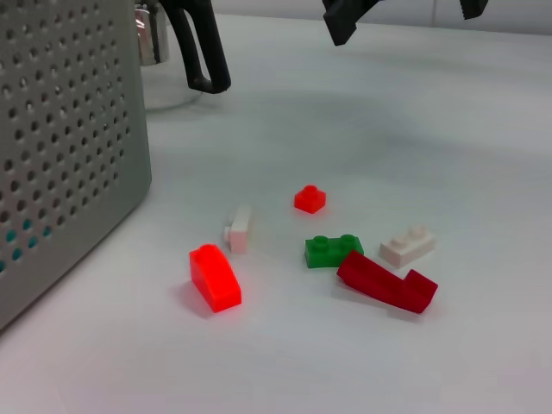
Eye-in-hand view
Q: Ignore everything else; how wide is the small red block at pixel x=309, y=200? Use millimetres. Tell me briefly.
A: The small red block at pixel x=309, y=200 measures 19 millimetres across.
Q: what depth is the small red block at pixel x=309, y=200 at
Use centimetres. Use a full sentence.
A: The small red block at pixel x=309, y=200 is at a depth of 34.9 centimetres.
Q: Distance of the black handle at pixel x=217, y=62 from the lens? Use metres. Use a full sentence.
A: Along the camera's viewing axis, the black handle at pixel x=217, y=62 is 0.475 metres out.
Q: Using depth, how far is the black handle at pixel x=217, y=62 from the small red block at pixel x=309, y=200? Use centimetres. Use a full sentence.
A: The black handle at pixel x=217, y=62 and the small red block at pixel x=309, y=200 sit about 19.4 centimetres from each other.
